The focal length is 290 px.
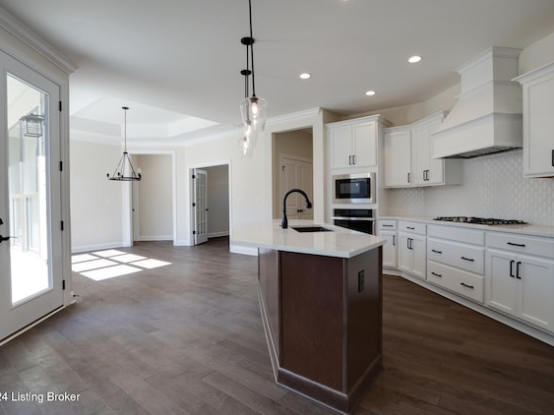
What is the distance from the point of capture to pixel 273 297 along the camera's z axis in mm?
2200

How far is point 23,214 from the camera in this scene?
2.77 m

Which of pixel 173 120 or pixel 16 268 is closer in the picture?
pixel 16 268

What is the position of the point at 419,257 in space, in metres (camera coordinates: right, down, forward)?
(1.92, 0.67, 3.80)

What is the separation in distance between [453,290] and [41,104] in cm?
481

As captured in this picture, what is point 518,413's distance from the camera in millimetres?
1533

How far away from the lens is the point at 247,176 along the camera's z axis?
6262 mm

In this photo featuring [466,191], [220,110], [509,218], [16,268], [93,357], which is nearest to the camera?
[93,357]

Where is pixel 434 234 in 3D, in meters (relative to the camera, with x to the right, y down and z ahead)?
(1.96, 0.34, 3.52)

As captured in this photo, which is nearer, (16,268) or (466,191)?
(16,268)

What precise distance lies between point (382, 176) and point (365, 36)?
228cm

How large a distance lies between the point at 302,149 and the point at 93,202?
16.5 ft

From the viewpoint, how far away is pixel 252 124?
2835 millimetres

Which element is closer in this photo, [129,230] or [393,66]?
[393,66]

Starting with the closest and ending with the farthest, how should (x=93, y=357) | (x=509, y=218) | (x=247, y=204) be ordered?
(x=93, y=357) → (x=509, y=218) → (x=247, y=204)

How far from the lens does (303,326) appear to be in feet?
5.78

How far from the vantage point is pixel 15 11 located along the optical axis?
2.44 meters

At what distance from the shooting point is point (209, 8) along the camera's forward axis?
2.40 m

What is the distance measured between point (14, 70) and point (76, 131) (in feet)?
14.8

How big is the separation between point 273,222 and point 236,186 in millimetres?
3223

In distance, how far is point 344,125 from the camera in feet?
15.7

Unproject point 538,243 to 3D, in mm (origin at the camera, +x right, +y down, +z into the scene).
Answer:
(2171, 298, 2311)

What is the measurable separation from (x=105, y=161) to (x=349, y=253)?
7.30 metres
